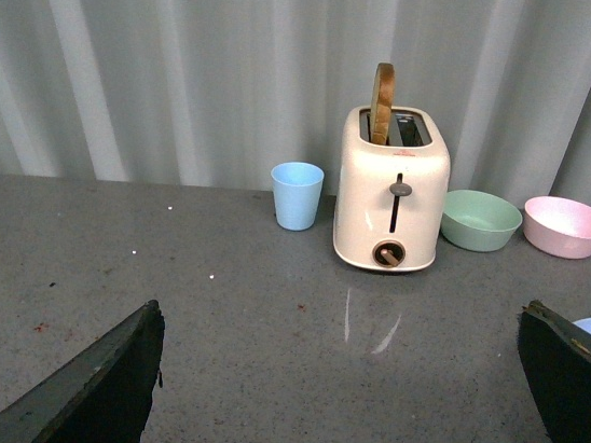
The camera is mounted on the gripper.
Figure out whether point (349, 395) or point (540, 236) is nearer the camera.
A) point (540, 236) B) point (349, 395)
B

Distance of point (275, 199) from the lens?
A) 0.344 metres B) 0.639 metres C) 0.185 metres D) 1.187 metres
B

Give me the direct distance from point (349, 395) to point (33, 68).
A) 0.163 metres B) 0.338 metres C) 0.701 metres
C

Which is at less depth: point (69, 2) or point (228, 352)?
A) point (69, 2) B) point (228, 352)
B

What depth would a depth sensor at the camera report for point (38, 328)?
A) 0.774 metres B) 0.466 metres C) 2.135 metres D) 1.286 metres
B

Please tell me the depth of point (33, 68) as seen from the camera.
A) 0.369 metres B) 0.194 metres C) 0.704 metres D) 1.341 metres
C

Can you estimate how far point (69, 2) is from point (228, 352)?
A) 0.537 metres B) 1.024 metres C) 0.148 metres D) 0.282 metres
A

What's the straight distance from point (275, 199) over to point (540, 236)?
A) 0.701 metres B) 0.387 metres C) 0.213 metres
B

